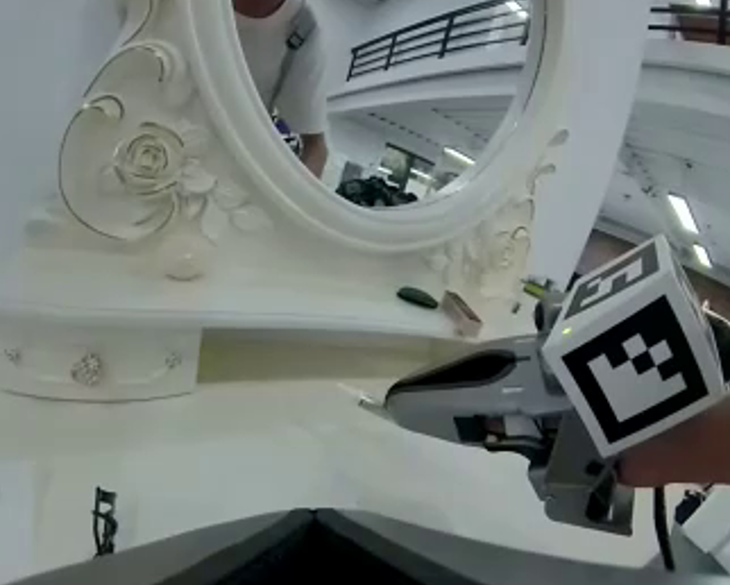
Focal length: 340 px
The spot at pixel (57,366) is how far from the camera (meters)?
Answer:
approximately 0.188 m
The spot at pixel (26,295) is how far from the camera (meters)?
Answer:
approximately 0.171 m
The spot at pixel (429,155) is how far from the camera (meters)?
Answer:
approximately 5.567 m
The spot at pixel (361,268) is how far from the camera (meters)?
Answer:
approximately 0.439 m
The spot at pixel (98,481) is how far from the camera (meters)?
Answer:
approximately 0.155 m
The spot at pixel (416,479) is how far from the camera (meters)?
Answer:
approximately 0.271 m
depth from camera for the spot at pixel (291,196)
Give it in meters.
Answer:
approximately 0.351 m
